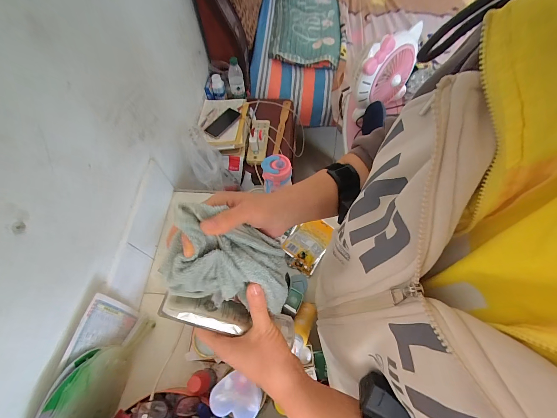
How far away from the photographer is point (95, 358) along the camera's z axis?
514mm

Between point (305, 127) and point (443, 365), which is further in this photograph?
point (305, 127)

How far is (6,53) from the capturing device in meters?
0.377

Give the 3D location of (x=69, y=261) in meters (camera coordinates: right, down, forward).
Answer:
(-0.404, 0.102, 0.504)

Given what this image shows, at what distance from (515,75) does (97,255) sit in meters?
0.689

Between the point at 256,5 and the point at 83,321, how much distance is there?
1.507 m

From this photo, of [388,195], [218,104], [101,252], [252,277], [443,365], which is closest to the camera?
[443,365]

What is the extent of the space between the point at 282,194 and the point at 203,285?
0.137 metres

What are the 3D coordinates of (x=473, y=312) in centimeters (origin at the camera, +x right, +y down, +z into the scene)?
(12.9, 6.8, 17.3)

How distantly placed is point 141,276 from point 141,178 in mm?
263

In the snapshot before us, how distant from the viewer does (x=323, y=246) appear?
759 millimetres

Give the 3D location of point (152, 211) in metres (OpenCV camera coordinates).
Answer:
(-0.363, 0.006, 0.750)

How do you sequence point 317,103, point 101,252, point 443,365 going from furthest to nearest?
point 317,103 > point 101,252 > point 443,365

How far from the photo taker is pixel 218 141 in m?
1.006

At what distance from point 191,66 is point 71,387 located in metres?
1.013

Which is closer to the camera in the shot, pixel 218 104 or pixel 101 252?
pixel 101 252

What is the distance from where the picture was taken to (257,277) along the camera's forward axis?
280 millimetres

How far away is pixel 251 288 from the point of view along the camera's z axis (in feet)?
0.934

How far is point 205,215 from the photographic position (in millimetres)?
263

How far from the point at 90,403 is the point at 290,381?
0.507m

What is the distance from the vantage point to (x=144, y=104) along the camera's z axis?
27.66 inches

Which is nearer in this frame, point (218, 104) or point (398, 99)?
point (398, 99)

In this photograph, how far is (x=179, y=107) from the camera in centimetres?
89.2
